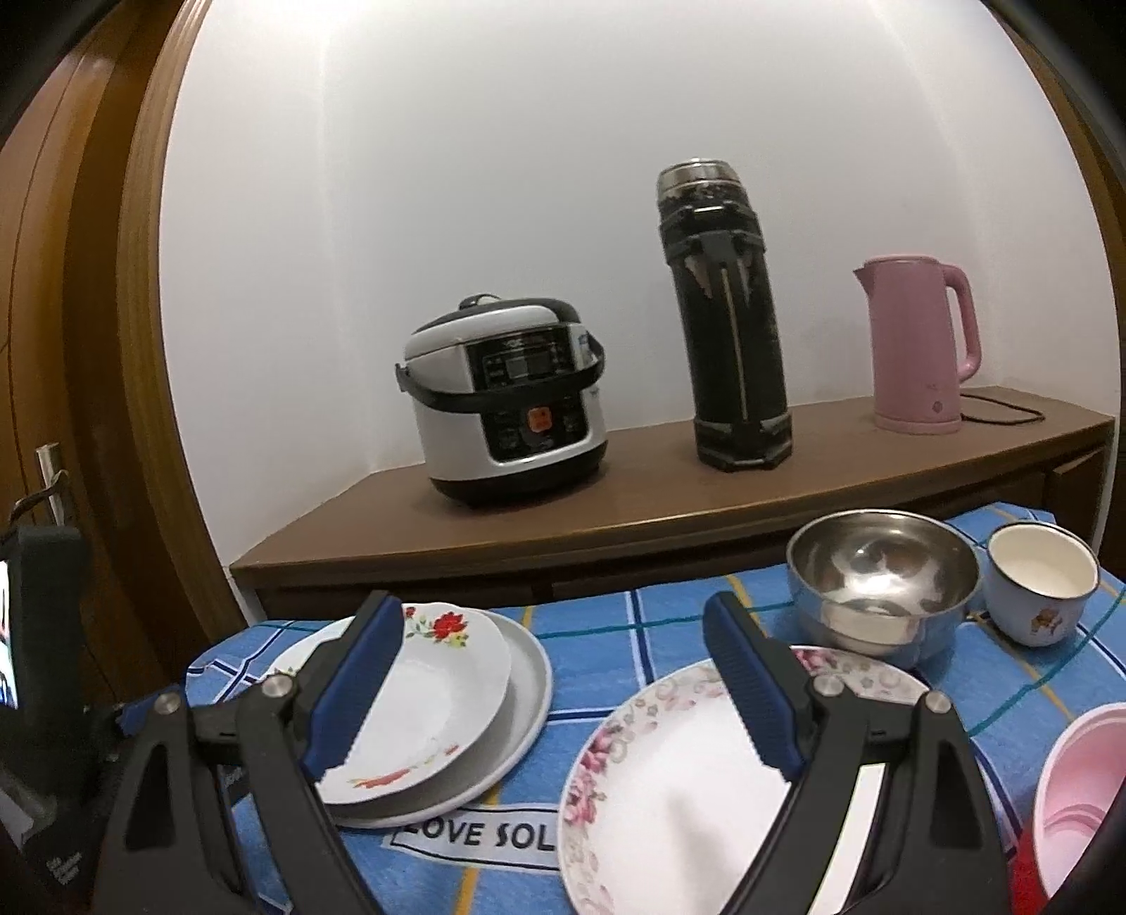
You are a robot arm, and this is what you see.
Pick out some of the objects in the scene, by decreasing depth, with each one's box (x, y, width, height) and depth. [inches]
silver black rice cooker: [396, 295, 211, 210]; 15.5 in
black thermos flask: [657, 159, 135, 312]; 13.4 in
red floral white plate: [267, 603, 244, 201]; 9.7 in
plain white plate: [329, 611, 224, 217]; 8.5 in
stainless steel bowl: [787, 510, 195, 157]; 8.0 in
pink floral plate: [558, 647, 368, 268]; 5.6 in

